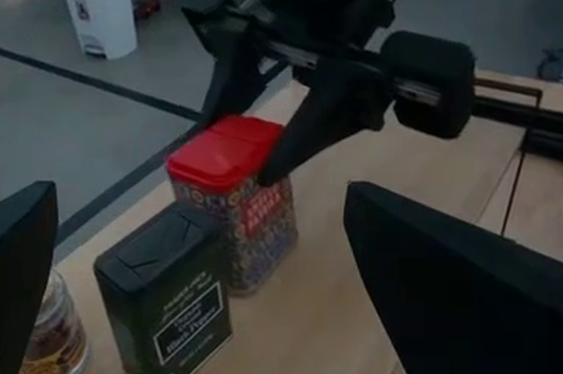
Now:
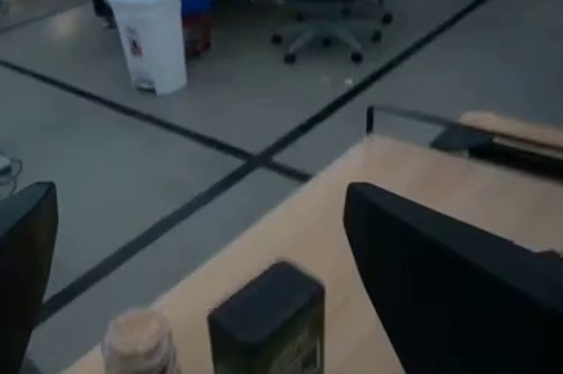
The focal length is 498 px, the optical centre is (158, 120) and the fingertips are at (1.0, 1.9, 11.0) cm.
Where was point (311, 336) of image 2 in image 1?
[210, 278]
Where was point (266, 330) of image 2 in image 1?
[152, 274]
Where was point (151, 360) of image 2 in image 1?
[45, 314]
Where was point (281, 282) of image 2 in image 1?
[172, 225]
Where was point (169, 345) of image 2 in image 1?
[65, 297]
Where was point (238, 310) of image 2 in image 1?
[122, 256]
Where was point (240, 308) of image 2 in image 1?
[124, 255]
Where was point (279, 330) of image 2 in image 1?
[167, 273]
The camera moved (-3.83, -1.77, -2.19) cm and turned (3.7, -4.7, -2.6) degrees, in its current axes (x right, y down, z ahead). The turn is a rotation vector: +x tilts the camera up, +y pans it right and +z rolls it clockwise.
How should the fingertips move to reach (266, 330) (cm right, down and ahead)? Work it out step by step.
Same point in image 1: (152, 274)
Lens distortion: small
Without the rotation = (152, 274) rotated by (-3.7, 4.7, 2.6) degrees = (185, 311)
Parallax in x = 185 − 266 = -81 px
Pixels from centre = 185 − 158 = 27 px
Depth = (focal length × move right − pixels from centre × move ahead) / parallax = (498 × (-3.83) − 27 × (-2.19)) / (-81) = (-1907.34 − (-59.13)) / (-81) = -1848.21 / (-81) = 22.8 cm
Right of the camera = (x − centre x) × depth / focal length = (266 − 158) × 22.8 / 498 = 4.9 cm
Down from the camera = (y − centre y) × depth / focal length = (330 − 120) × 22.8 / 498 = 9.6 cm
Offset = (right, down, depth) − fingertips = (4.9, 9.6, 22.8) − (1.0, 1.9, 11.0) = (3.9, 7.7, 11.8) cm
If I closed now, would that point be between the fingertips? no
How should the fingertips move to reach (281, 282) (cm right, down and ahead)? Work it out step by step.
Same point in image 1: (172, 225)
Lens distortion: small
Without the rotation = (172, 225) rotated by (-3.7, 4.7, 2.6) degrees = (208, 261)
Parallax in x = 208 − 281 = -73 px
Pixels from centre = 208 − 158 = 50 px
Depth = (focal length × move right − pixels from centre × move ahead) / parallax = (498 × (-3.83) − 50 × (-2.19)) / (-73) = (-1907.34 − (-109.5)) / (-73) = -1797.84 / (-73) = 24.6 cm
Right of the camera = (x − centre x) × depth / focal length = (281 − 158) × 24.6 / 498 = 6.1 cm
Down from the camera = (y − centre y) × depth / focal length = (282 − 120) × 24.6 / 498 = 8.0 cm
Offset = (right, down, depth) − fingertips = (6.1, 8.0, 24.6) − (1.0, 1.9, 11.0) = (5.1, 6.1, 13.6) cm
If I closed now, would that point be between the fingertips? no
